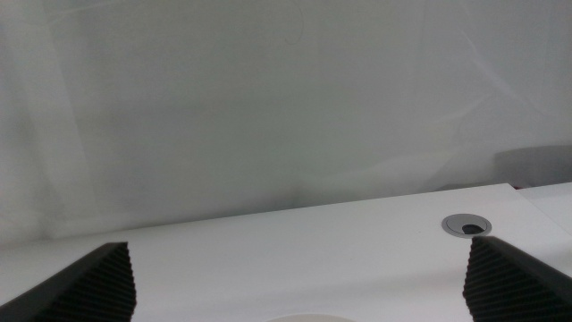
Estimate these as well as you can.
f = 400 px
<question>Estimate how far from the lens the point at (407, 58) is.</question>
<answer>Roughly 565 millimeters</answer>
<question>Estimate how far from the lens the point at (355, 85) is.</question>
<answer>Roughly 569 millimeters</answer>
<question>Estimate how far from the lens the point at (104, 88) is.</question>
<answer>Roughly 534 millimeters</answer>
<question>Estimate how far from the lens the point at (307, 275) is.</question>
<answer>Roughly 456 millimeters</answer>
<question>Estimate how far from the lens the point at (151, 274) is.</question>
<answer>Roughly 495 millimeters</answer>
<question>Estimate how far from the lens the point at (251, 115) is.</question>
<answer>Roughly 567 millimeters</answer>
